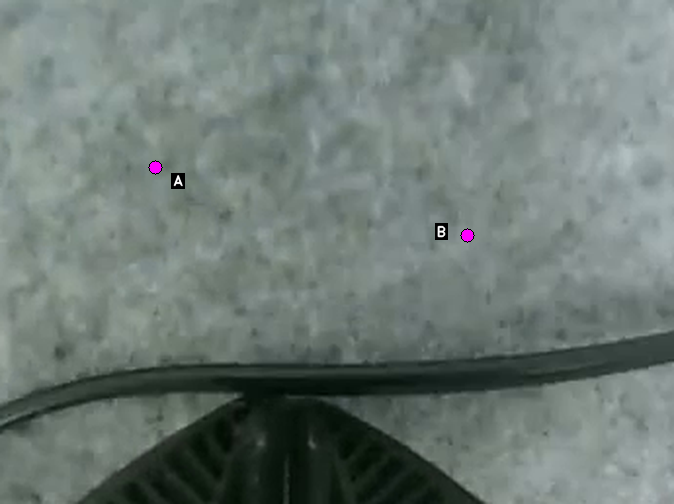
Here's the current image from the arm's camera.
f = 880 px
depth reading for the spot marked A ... 117 mm
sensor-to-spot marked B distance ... 117 mm
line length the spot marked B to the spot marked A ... 42 mm
